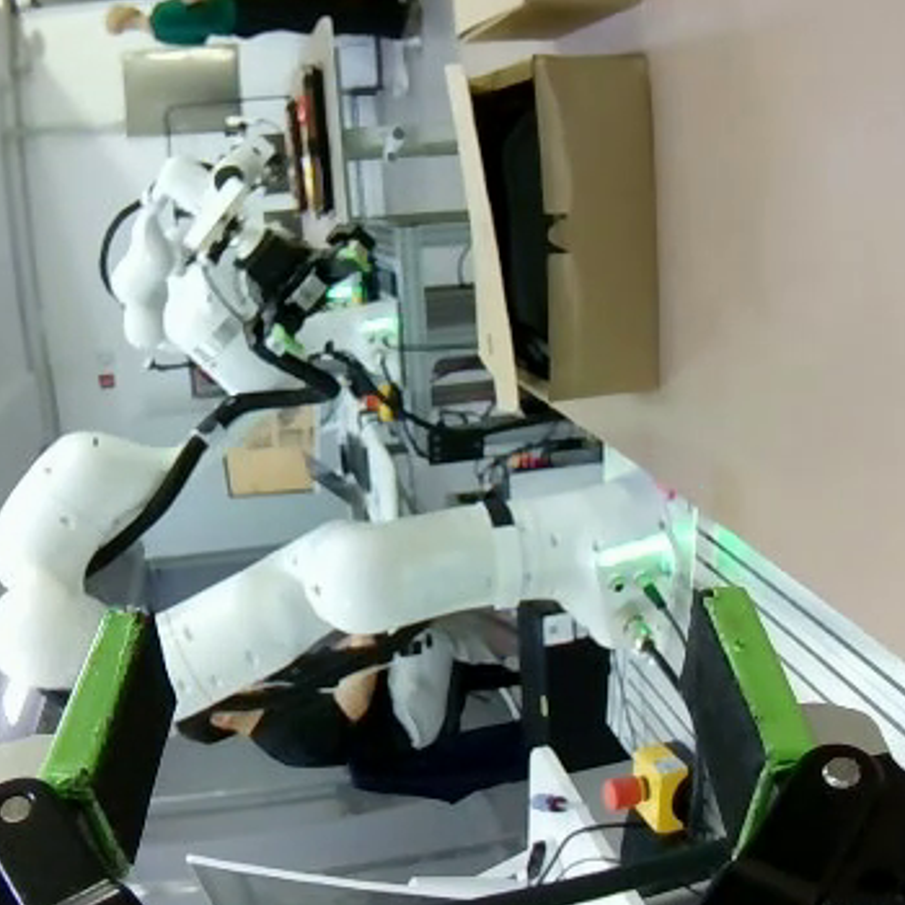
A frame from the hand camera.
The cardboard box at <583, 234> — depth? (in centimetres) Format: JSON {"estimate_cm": 63.1}
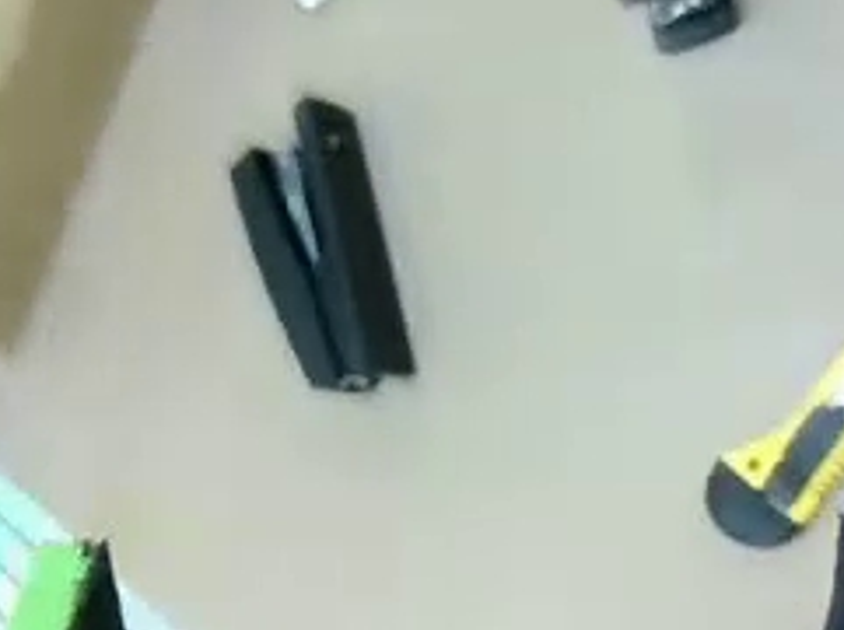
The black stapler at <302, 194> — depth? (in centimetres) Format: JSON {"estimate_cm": 52.9}
